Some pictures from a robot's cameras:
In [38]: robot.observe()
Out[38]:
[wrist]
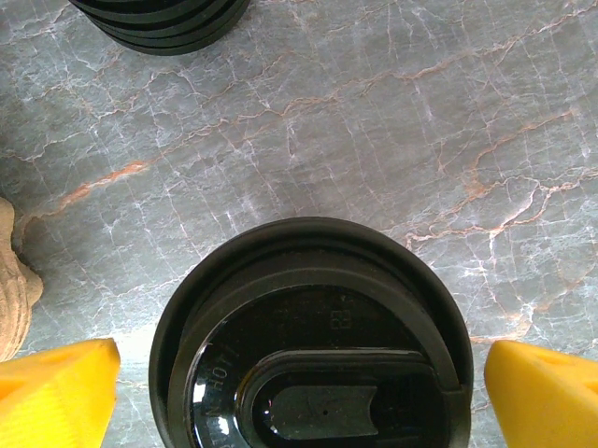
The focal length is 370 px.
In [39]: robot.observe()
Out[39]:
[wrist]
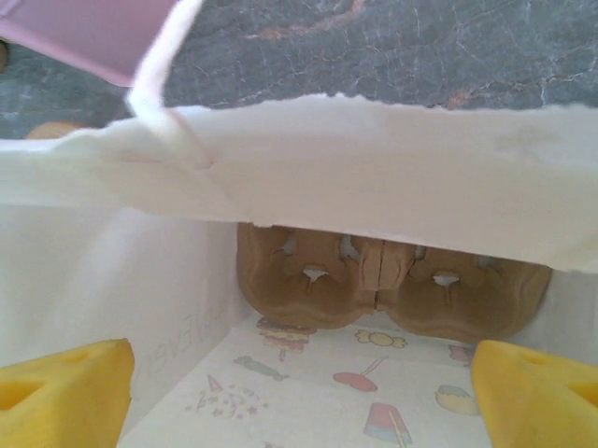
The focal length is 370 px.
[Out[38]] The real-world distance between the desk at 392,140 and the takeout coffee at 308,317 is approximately 14.5 centimeters.
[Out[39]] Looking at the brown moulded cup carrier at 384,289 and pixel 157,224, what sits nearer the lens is pixel 157,224.
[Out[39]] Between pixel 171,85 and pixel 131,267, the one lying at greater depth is pixel 171,85.
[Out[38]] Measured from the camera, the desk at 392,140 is 20.2 centimeters away.
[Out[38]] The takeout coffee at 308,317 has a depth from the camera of 8.4 centimeters.
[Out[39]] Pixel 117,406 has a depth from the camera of 8.6 centimeters.
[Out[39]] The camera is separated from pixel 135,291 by 16.3 centimeters.
